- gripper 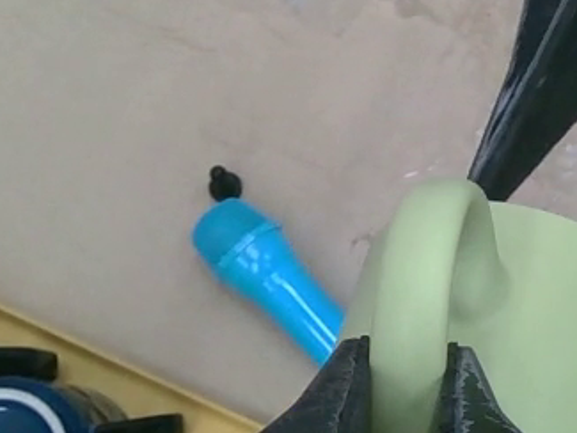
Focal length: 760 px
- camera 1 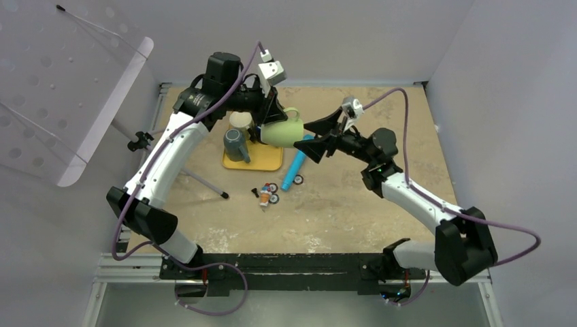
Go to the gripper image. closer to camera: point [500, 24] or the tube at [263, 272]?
The tube at [263, 272], by the look of it.
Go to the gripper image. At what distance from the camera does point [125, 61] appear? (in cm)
It's 55.4 cm away.
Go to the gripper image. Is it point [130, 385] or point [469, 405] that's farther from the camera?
Point [130, 385] lies farther out.
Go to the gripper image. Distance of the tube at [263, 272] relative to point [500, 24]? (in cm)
It comes to 25.5 cm.
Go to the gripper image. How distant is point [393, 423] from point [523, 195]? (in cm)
They're about 40.0 cm apart.
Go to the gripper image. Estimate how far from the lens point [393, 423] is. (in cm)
Depth: 12.3 cm.
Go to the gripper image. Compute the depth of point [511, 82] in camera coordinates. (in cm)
Depth: 18.6 cm.
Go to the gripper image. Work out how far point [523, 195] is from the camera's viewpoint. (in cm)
Its depth is about 49.5 cm.
